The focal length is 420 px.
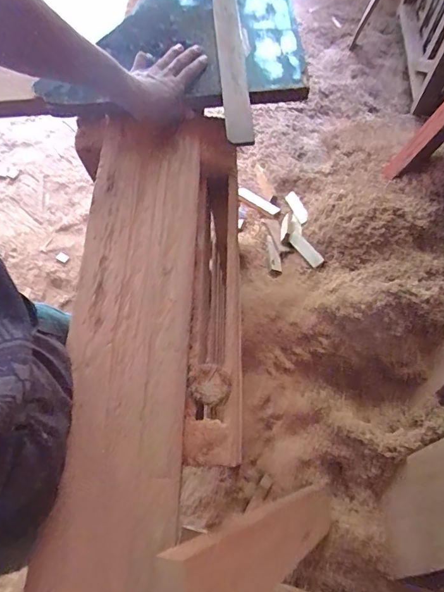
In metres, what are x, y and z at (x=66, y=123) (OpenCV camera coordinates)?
(-0.565, -0.624, 1.500)

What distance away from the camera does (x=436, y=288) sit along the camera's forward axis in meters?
0.95

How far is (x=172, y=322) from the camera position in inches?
20.97

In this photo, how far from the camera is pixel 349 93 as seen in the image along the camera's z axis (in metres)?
1.31

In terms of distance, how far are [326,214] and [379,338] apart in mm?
355

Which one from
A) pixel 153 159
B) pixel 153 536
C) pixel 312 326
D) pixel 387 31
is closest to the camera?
pixel 153 536

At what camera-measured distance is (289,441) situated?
1.03 m

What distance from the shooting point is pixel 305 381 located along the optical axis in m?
1.06

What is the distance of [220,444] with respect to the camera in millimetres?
504

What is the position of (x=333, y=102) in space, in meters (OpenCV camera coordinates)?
(0.375, -0.650, 1.389)

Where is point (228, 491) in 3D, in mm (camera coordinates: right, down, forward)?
(15, 487, 1042)

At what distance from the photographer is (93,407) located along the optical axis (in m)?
0.51

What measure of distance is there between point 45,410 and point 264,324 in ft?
2.46

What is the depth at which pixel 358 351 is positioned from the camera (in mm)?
1002

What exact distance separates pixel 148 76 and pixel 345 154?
31.78 inches

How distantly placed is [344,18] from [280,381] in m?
1.19

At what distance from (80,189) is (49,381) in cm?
115.9

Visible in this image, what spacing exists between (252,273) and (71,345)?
0.70m

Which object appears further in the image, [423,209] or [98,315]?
[423,209]

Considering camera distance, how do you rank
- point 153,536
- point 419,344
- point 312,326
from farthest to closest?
1. point 312,326
2. point 419,344
3. point 153,536

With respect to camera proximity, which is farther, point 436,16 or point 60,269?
point 60,269

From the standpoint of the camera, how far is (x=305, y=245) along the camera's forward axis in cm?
112.3

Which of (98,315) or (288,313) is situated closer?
(98,315)
